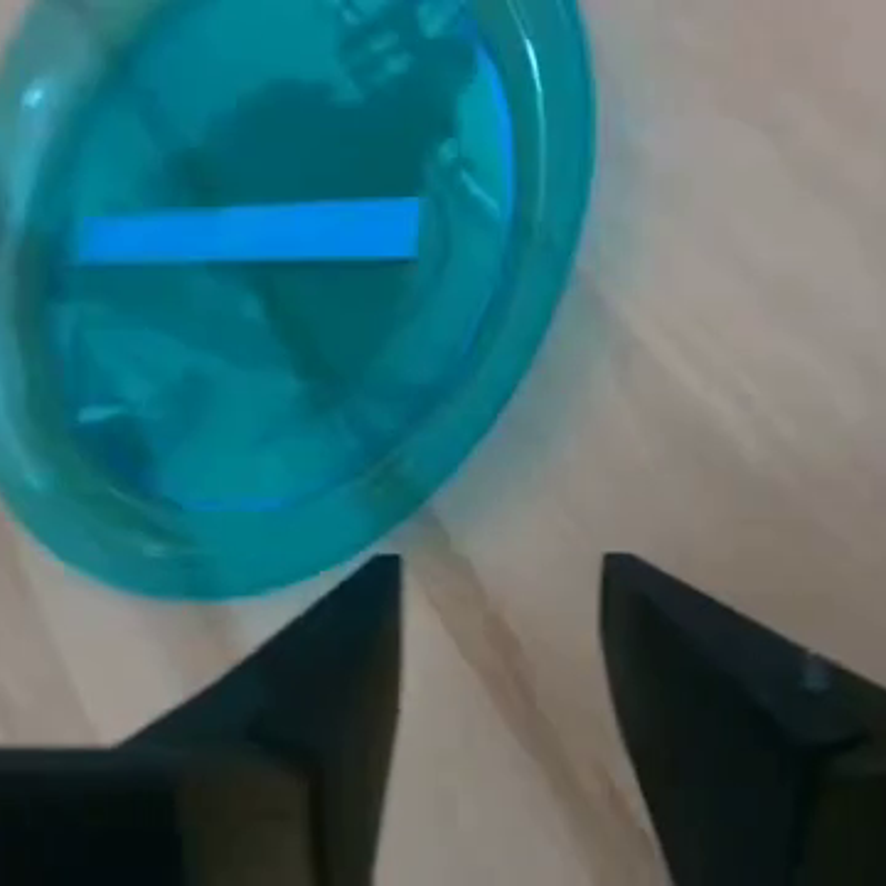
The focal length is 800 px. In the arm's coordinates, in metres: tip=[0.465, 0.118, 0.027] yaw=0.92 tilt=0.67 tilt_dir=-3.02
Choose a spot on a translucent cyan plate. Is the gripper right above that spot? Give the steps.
Translucent cyan plate: pixel (274, 200)
Where the gripper would land: (567, 573)
Gap right in the picture ≈ -0.062 m
Gap up in the picture ≈ 0.078 m
Picture right, in the arm's axes = (cos(yaw), sin(yaw)) = (cos(0.92), sin(0.92)) = (0.606, 0.796)
Picture up, in the arm's axes = (-sin(yaw), cos(yaw)) = (-0.796, 0.606)
Move = gap right * picture right + gap up * picture up = -0.062 * (0.606, 0.796) + 0.078 * (-0.796, 0.606) = (-0.100, -0.002) m
New position = tip + move = (0.465, 0.118) + (-0.100, -0.002) = (0.365, 0.116) m
Length of the move = sqrt((-0.100)^2 + (-0.002)^2) = 0.100 m
Lined up (within 0.02 m)? 0.100 >= 0.02, so no
